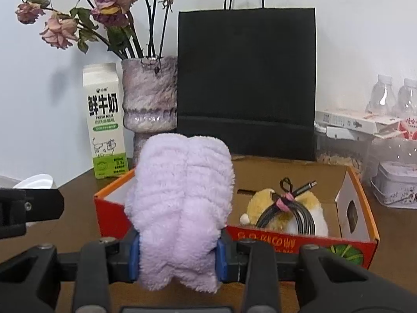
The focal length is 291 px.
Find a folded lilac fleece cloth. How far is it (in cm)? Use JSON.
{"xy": [183, 210], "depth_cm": 12.0}
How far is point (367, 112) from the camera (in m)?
0.46
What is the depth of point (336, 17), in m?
0.47
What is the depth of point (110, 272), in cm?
9.0
